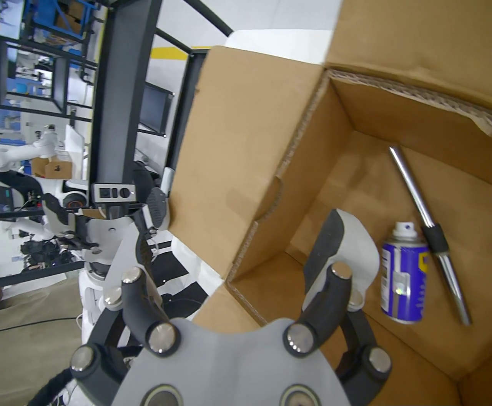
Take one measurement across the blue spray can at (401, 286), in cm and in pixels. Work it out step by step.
Real span ≈ 11.9 cm
Opposite edges: (399, 322), (407, 222)
Span in the image = √((407 - 399)² + (322 - 222)²) = 100 px
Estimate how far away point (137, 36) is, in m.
0.429
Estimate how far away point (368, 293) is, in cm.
25.8
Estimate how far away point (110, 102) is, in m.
0.558
